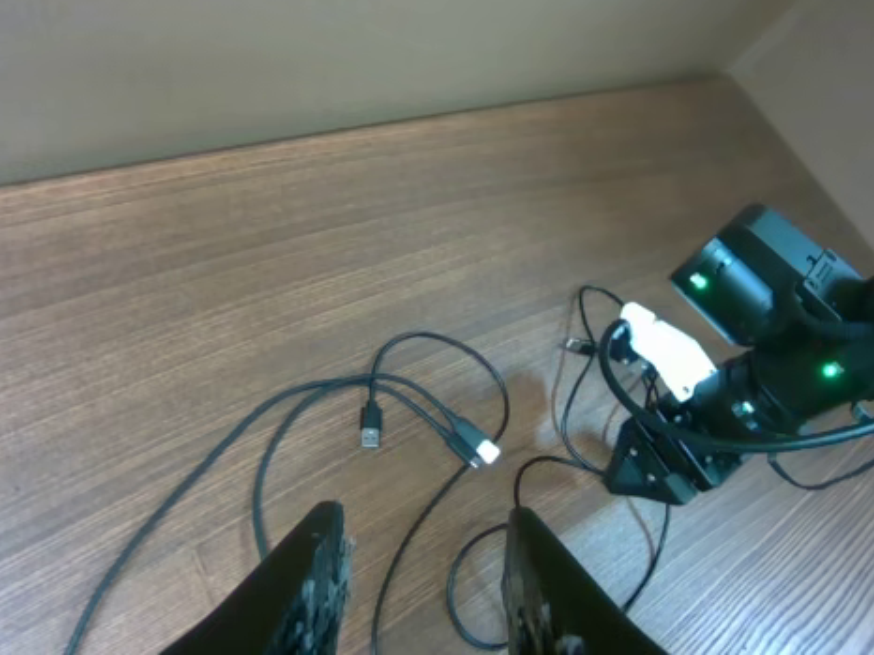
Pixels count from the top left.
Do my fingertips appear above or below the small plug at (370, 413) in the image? Below.
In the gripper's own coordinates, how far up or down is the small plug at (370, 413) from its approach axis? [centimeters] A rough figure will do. Down 19 centimeters.
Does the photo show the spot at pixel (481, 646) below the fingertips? Yes.
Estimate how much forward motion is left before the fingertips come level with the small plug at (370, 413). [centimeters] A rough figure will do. Approximately 30 centimeters.
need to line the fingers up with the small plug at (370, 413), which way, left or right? Left.
